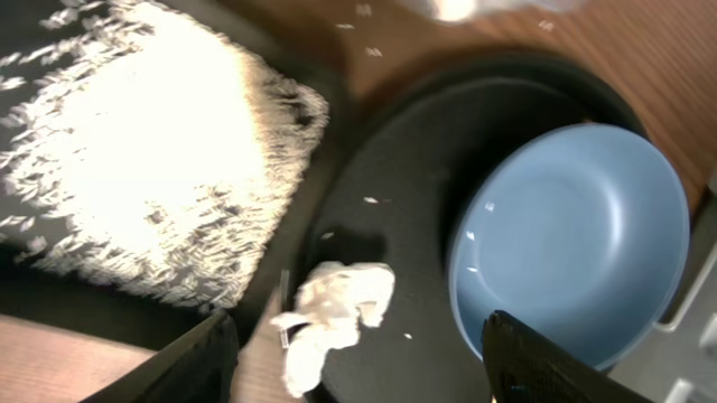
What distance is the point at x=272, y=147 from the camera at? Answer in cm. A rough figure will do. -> The camera is 24 cm from the point at x=272, y=147.
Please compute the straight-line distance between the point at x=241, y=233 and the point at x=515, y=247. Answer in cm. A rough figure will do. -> That's roughly 23 cm.
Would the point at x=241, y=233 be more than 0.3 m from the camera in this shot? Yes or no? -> no
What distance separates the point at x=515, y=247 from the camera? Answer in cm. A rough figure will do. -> Somewhere near 32 cm.
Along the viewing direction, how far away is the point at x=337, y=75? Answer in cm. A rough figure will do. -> The camera is 24 cm from the point at x=337, y=75.
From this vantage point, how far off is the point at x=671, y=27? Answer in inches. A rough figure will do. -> Estimated at 13 in.
